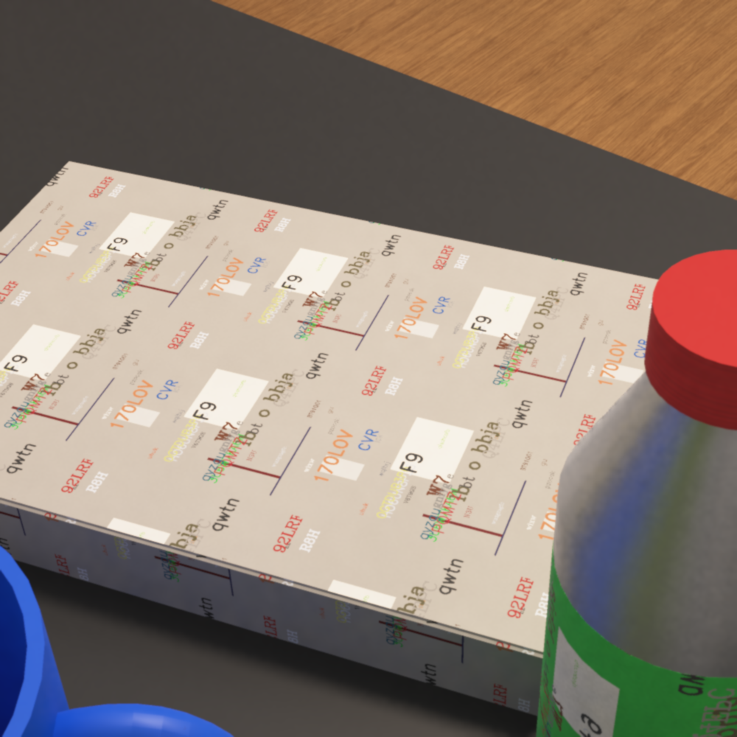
If I'm looking through this camera, how far away is the point at (x=249, y=498)? 36.5 centimeters.
Range to the point at (x=241, y=571)? 34.8 centimeters.
What's the z-distance of the point at (x=503, y=235) from the camera? 48.8 centimeters.
